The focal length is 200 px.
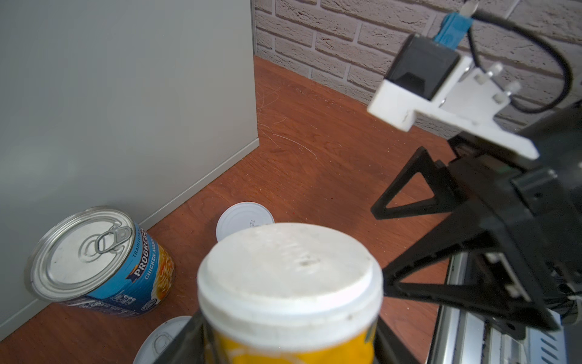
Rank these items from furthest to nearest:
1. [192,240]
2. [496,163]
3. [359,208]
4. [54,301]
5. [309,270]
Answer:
[359,208]
[192,240]
[54,301]
[496,163]
[309,270]

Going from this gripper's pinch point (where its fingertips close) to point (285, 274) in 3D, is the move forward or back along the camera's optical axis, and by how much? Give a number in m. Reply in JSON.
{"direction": "back", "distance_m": 0.030}

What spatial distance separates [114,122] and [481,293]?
331 millimetres

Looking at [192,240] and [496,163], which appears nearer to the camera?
[496,163]

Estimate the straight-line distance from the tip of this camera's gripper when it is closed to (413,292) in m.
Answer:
0.094

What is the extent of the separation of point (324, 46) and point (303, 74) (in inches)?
4.32

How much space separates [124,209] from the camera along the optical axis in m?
0.272

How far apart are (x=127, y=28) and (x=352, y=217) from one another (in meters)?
0.358

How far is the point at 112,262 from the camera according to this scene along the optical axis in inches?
7.41

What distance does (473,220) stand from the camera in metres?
0.100

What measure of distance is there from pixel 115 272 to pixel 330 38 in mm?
653

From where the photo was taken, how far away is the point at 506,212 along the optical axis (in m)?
0.091

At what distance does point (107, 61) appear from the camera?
7.23 inches

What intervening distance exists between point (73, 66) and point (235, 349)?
0.786ft

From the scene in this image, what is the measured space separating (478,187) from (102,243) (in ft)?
0.989

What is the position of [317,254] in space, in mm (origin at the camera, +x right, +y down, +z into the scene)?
(12, 22, 75)

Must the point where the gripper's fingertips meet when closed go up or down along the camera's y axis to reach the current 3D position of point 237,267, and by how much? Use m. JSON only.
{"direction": "up", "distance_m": 0.026}

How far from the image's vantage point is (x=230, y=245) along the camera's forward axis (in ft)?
0.276

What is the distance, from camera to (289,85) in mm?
589

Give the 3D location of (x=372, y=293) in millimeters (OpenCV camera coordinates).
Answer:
(26, 29, 60)

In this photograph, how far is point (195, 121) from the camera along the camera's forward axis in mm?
288

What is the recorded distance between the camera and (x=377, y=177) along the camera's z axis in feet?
1.347

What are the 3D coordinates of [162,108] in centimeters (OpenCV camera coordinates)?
(-14.7, -9.0, 24.2)

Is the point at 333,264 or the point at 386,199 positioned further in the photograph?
the point at 386,199

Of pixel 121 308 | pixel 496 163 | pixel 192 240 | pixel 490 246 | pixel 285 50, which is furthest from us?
pixel 285 50

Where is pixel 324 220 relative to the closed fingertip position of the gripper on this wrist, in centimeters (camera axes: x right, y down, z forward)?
(6.7, -0.1, 25.5)

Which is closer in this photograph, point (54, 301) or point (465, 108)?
point (465, 108)
